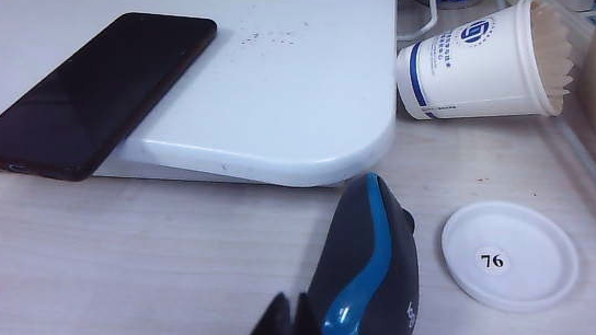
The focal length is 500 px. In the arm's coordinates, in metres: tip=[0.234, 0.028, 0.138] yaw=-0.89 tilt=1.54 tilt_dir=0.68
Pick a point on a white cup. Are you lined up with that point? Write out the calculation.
White cup: pixel (472, 70)
Where the gripper would land if lowered straight down: below the picture
Error right in the picture ≈ 0.084 m
Error up in the picture ≈ 0.215 m
Picture right, in the arm's axes = (cos(yaw), sin(yaw)) = (cos(-0.89), sin(-0.89)) = (0.629, -0.777)
Picture up, in the arm's axes = (-sin(yaw), cos(yaw)) = (0.777, 0.629)
Move = error right · picture right + error up · picture up = 0.084 · (0.629, -0.777) + 0.215 · (0.777, 0.629) = (0.220, 0.070) m
Target = tip + move = (0.234, 0.028) + (0.220, 0.070) = (0.454, 0.098) m
Distance to move = √(0.220² + 0.070²) = 0.231 m
Lined up (within 0.02 m)? 0.231 ≥ 0.02, so no
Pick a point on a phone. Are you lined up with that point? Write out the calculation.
Phone: pixel (58, 133)
Where the gripper would land if lowered straight down: below the picture
Error right in the picture ≈ -0.144 m
Error up in the picture ≈ 0.148 m
Picture right, in the arm's axes = (cos(yaw), sin(yaw)) = (cos(-0.89), sin(-0.89)) = (0.629, -0.777)
Picture up, in the arm's axes = (-sin(yaw), cos(yaw)) = (0.777, 0.629)
Move = error right · picture right + error up · picture up = -0.144 · (0.629, -0.777) + 0.148 · (0.777, 0.629) = (0.024, 0.205) m
Target = tip + move = (0.234, 0.028) + (0.024, 0.205) = (0.258, 0.233) m
Distance to move = √(0.024² + 0.205²) = 0.206 m
Lined up (within 0.02 m)? 0.206 ≥ 0.02, so no
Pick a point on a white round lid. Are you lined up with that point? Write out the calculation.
White round lid: pixel (512, 258)
Where the gripper would land if lowered straight down: below the picture
Error right in the picture ≈ 0.094 m
Error up in the picture ≈ 0.123 m
Picture right, in the arm's axes = (cos(yaw), sin(yaw)) = (cos(-0.89), sin(-0.89)) = (0.629, -0.777)
Picture up, in the arm's axes = (-sin(yaw), cos(yaw)) = (0.777, 0.629)
Move = error right · picture right + error up · picture up = 0.094 · (0.629, -0.777) + 0.123 · (0.777, 0.629) = (0.155, 0.004) m
Target = tip + move = (0.234, 0.028) + (0.155, 0.004) = (0.389, 0.032) m
Distance to move = √(0.155² + 0.004²) = 0.155 m
Lined up (within 0.02 m)? 0.155 ≥ 0.02, so no
